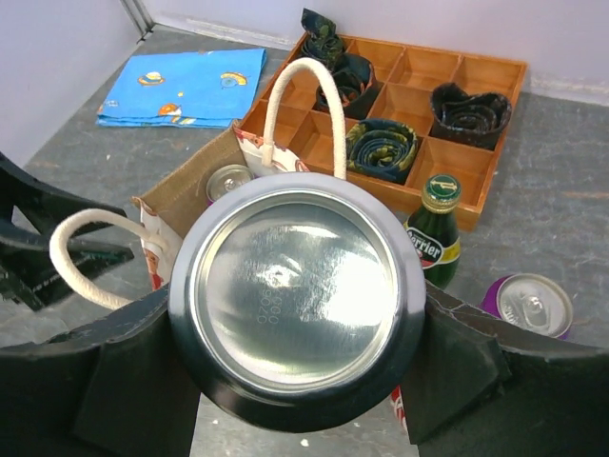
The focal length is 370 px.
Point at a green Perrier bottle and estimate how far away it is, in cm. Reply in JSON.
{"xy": [432, 228], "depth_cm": 30.1}
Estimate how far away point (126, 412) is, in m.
0.074
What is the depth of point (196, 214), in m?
0.417
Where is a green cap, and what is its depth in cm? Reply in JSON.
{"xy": [442, 188], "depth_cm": 27.0}
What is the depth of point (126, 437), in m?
0.076
